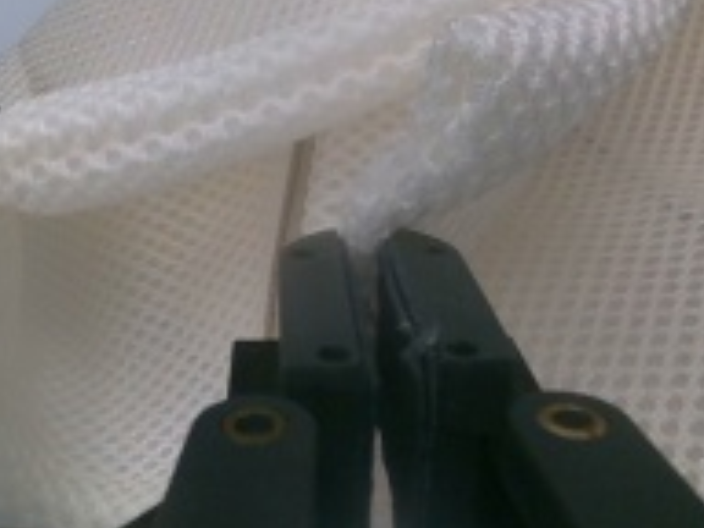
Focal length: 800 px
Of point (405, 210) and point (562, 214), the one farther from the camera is point (562, 214).
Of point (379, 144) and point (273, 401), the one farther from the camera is point (379, 144).
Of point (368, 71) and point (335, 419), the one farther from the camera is point (368, 71).
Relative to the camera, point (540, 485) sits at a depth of 64 millimetres.
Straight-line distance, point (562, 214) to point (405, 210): 52 millimetres.
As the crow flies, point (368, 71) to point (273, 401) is 80 millimetres.
